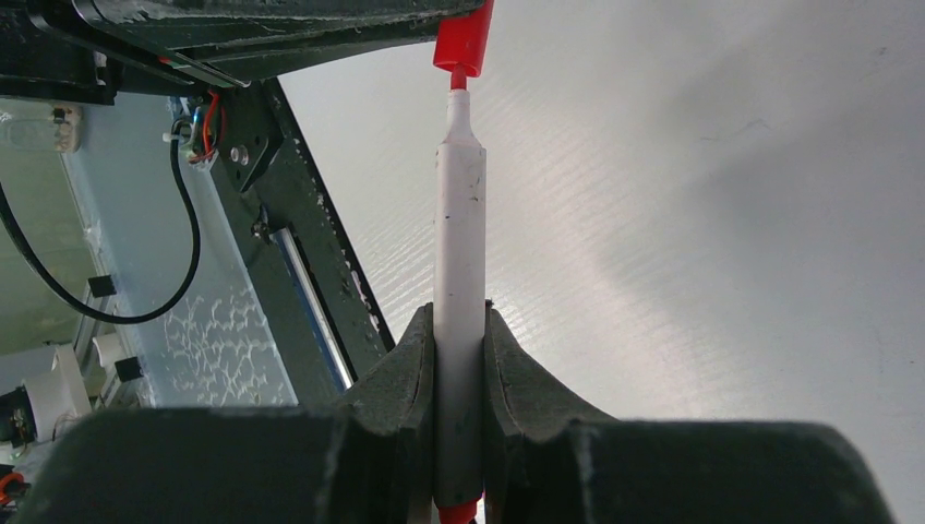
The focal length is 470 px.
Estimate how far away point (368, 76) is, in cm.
24.5
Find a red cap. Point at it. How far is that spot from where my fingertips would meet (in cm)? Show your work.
Where the fingertips would meet: pixel (461, 315), depth ≈ 14.9 cm
Red cap: pixel (464, 32), depth ≈ 11.2 cm
Forward = object depth − fingertip depth = 11.2 − 14.9 = -3.7 cm
Right of the fingertips ≈ 0.1 cm
Down from the fingertips ≈ -7.2 cm
Total distance = √(forward² + right² + down²) = √((-3.7)² + 0.1² + (-7.2)²) = 8.1 cm
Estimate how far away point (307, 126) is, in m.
0.29
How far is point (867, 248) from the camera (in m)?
0.13
